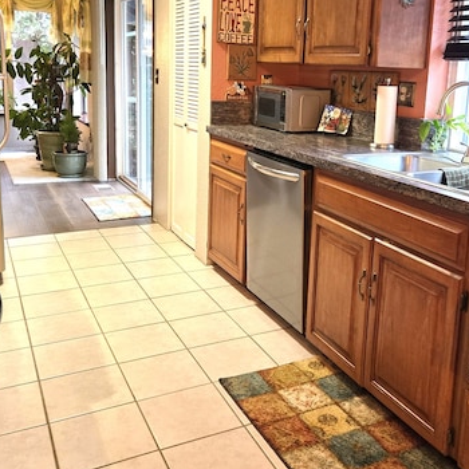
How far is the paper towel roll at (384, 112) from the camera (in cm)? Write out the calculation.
Opposite edges: (388, 84), (383, 148)
Physical span: about 32.1 cm
Span in the image = sqrt((388 - 383)^2 + (148 - 84)^2) = 64 px
Focal length: about 560 px
Distance from the camera = focal length * physical span / span in the image = 560 * 32.1 / 64 = 280.9 cm
